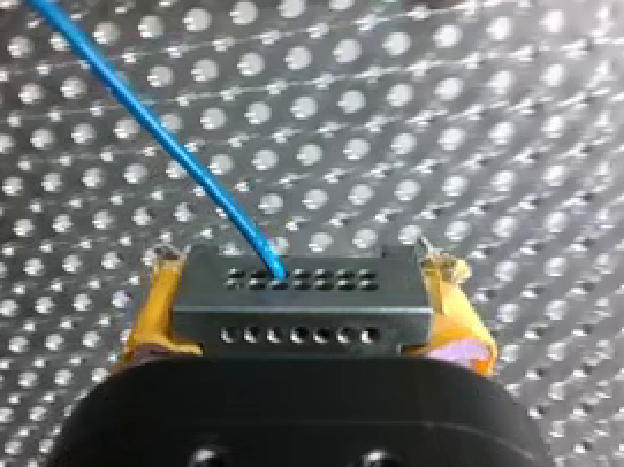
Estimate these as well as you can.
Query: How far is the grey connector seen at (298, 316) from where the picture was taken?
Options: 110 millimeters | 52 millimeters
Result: 110 millimeters
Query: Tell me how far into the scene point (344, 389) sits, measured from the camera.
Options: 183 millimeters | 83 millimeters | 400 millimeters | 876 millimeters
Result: 83 millimeters
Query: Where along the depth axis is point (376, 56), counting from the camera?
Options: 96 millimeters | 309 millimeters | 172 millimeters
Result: 309 millimeters
